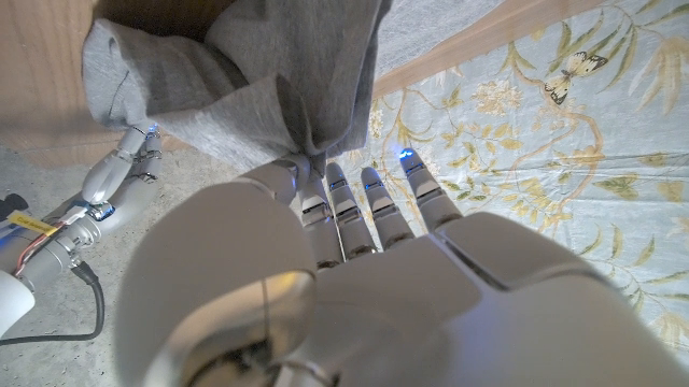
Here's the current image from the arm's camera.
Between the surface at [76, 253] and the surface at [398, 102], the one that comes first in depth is the surface at [76, 253].
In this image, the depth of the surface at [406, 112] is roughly 683 millimetres.
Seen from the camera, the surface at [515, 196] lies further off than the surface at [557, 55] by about 102 millimetres.
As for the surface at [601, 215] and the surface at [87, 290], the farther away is the surface at [87, 290].
